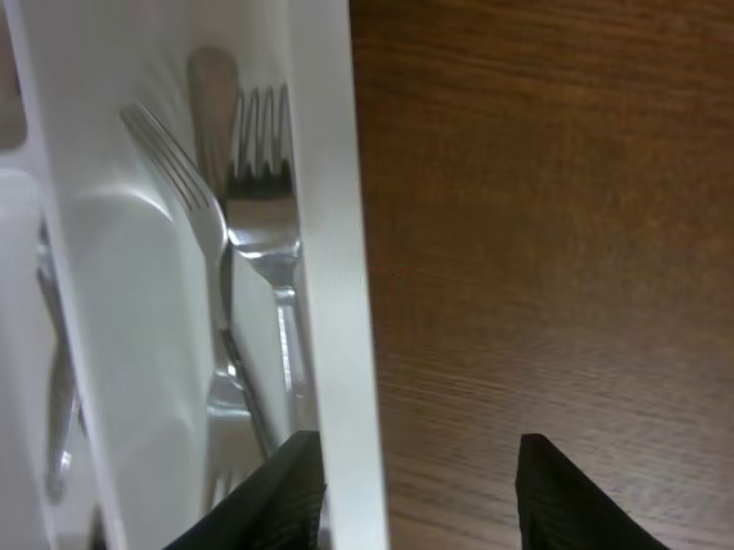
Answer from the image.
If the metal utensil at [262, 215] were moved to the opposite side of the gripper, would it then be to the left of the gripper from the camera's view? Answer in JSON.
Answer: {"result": "no"}
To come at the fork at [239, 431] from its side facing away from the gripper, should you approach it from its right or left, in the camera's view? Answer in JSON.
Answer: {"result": "left"}
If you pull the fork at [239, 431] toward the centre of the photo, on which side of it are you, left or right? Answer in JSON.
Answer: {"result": "right"}
